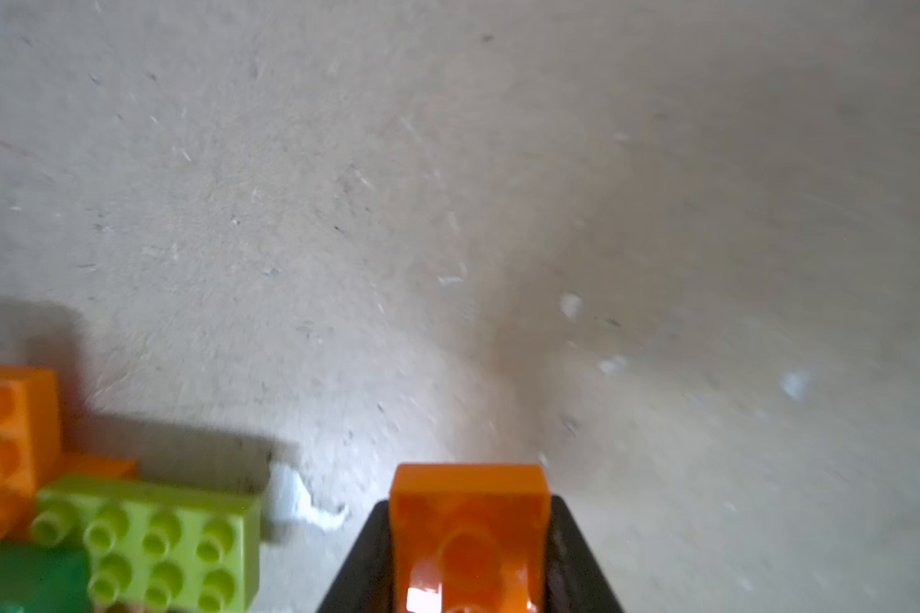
- Actual length of the eight-stud lime brick located at column 171, row 544, please.
- 65 mm
- I want to know how far the eight-stud lime brick located at column 171, row 544 is from the orange brick located at column 470, row 515.
- 101 mm
